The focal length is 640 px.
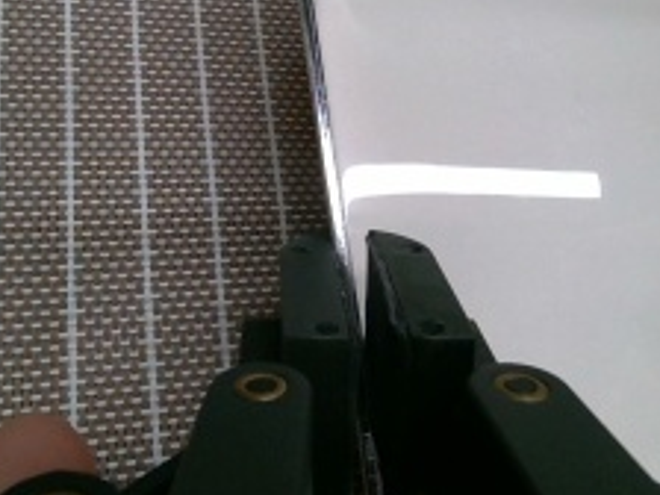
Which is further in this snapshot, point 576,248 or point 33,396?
point 576,248

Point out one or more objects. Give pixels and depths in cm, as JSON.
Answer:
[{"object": "tray", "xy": [614, 192], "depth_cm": 14.2}]

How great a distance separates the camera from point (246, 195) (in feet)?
0.397

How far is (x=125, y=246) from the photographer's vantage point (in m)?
0.111

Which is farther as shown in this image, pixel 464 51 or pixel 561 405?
pixel 464 51

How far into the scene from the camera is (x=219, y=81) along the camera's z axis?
0.417 feet

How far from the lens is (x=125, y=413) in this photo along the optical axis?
10.3 centimetres

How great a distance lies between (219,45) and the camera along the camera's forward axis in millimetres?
130

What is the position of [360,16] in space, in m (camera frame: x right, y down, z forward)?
(0.006, -0.047, 0.130)

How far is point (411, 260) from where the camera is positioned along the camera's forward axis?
0.302 ft

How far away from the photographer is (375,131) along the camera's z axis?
123 millimetres

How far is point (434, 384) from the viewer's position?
76 mm

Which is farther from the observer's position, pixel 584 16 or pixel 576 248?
pixel 584 16

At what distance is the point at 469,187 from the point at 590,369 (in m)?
0.041

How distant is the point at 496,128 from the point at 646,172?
40 millimetres

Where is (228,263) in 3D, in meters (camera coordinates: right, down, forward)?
(-0.019, 0.003, 0.116)

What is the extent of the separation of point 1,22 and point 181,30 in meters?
0.034
